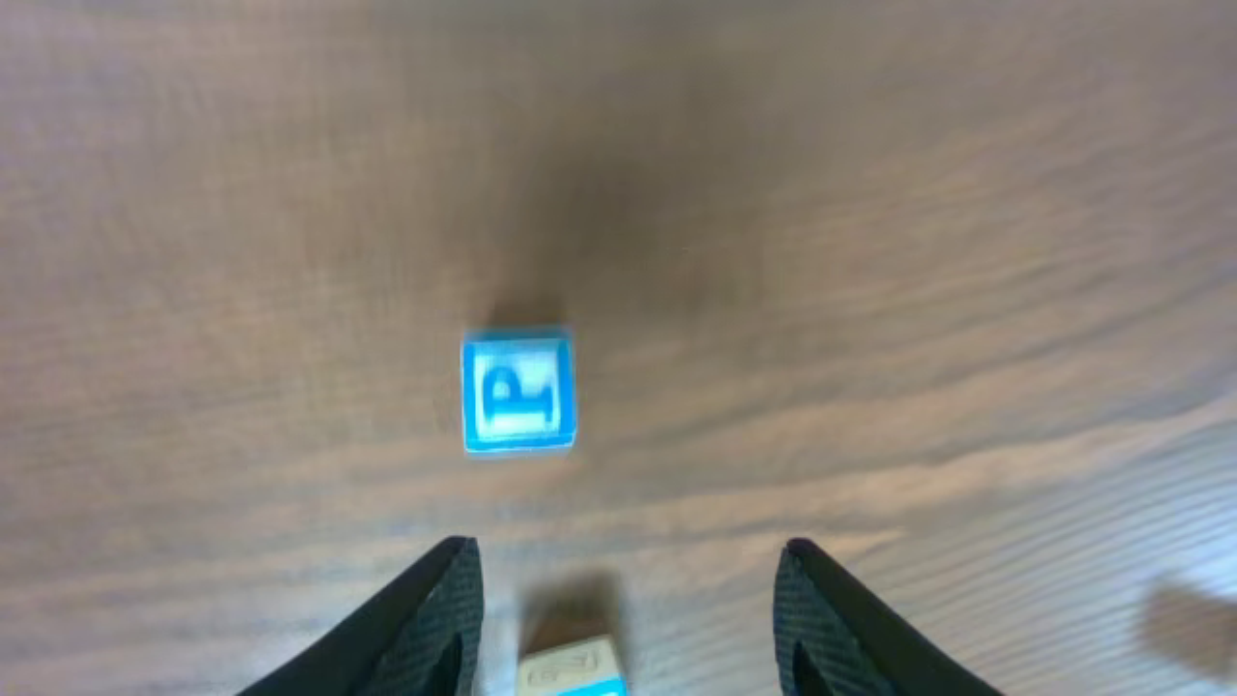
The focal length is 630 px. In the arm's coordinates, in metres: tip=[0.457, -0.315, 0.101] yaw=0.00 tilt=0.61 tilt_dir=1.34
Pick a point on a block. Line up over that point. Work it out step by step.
Block: at (517, 370)
Where the gripper would land: (567, 498)
Offset right in the image ≈ -0.017 m
Offset up in the image ≈ 0.037 m
Image right, in the arm's axes = (cos(yaw), sin(yaw)) = (cos(0.00), sin(0.00)) = (1.000, 0.000)
Image up, in the arm's axes = (-sin(yaw), cos(yaw)) = (0.000, 1.000)
Move = offset right · image right + offset up · image up = -0.017 · (1.000, 0.000) + 0.037 · (0.000, 1.000) = (-0.017, 0.037) m
New position = tip + move = (0.457, -0.315) + (-0.017, 0.037) = (0.440, -0.278) m
Length of the move = √((-0.017)² + 0.037²) = 0.041 m
Lined up to begin with (within 0.02 m)? 0.041 ≥ 0.02, so no
